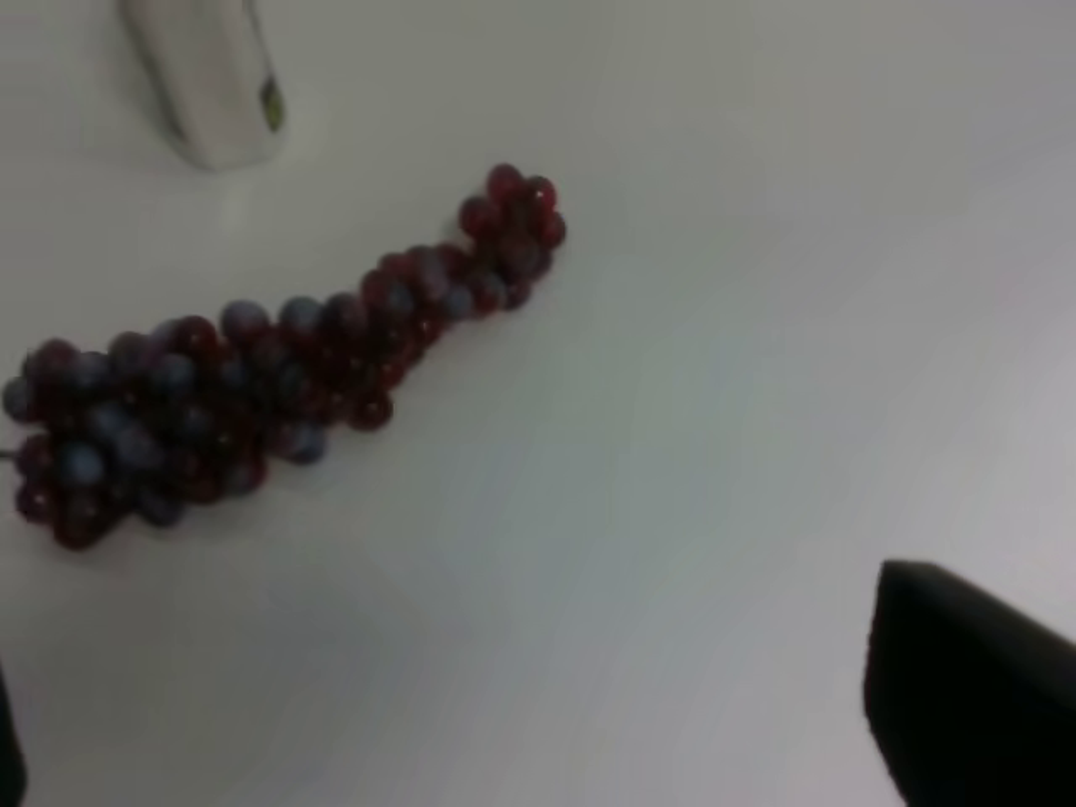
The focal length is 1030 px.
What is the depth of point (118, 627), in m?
0.40
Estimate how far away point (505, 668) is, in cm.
39.3
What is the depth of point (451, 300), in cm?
43.7
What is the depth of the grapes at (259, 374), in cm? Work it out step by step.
Physical size ~ 23.9 cm
Edge pixels: (19, 468), (552, 261)
Size in pixels = sqrt((552 - 19)**2 + (468 - 261)**2) = 572 px
Distance from the camera = focal length * physical size / size in pixels = 1030 * 23.9 / 572 = 43.0 cm
